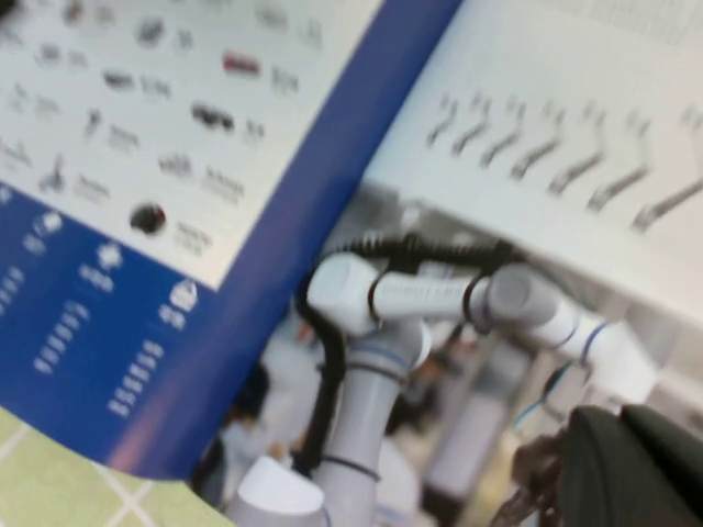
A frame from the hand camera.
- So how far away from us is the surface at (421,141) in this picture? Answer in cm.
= 23.5
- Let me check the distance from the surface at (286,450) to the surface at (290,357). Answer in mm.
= 31
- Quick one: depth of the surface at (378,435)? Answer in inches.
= 8.3
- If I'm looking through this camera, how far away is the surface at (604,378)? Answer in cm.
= 20.3
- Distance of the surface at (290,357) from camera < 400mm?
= Yes.
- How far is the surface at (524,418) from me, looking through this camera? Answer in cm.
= 20.5
